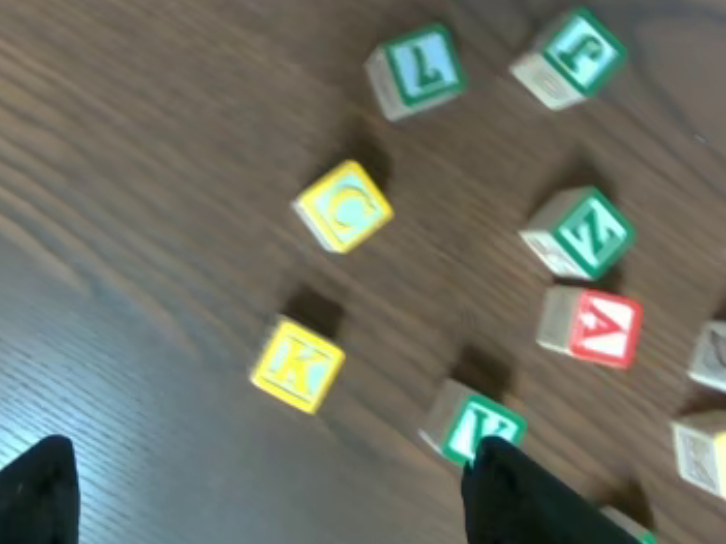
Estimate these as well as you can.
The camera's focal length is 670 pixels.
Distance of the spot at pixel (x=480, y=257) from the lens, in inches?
That's 13 in.
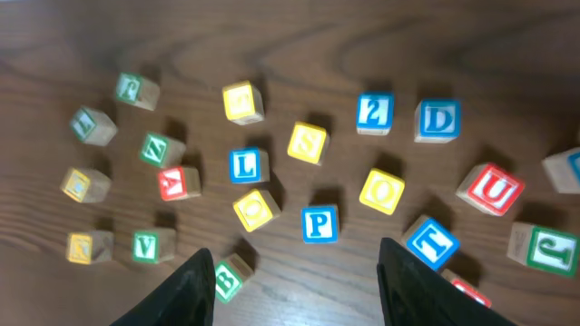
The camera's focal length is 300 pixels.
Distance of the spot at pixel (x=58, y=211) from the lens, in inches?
That's 15 in.
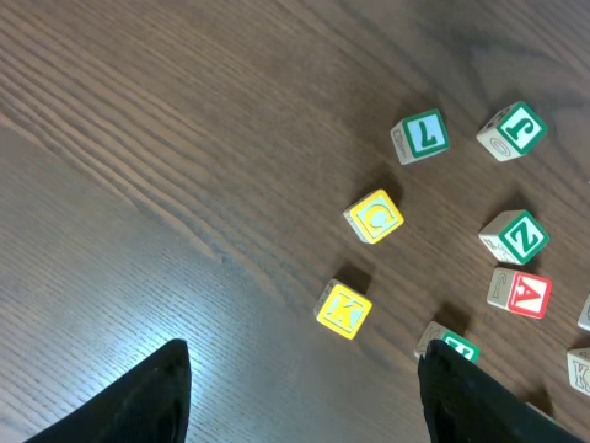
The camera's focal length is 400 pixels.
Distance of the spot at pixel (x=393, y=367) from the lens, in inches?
That's 12 in.
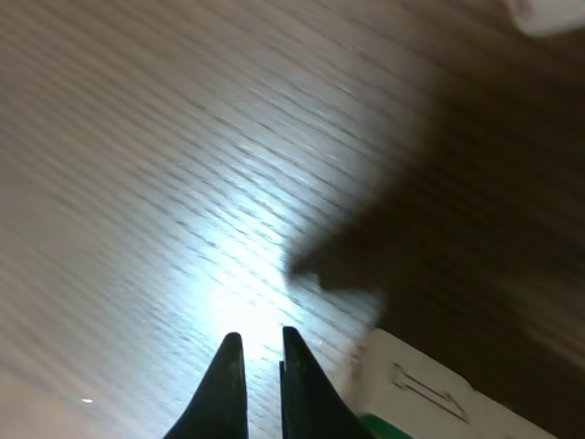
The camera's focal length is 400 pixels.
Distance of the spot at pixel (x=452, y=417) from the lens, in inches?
That's 4 in.
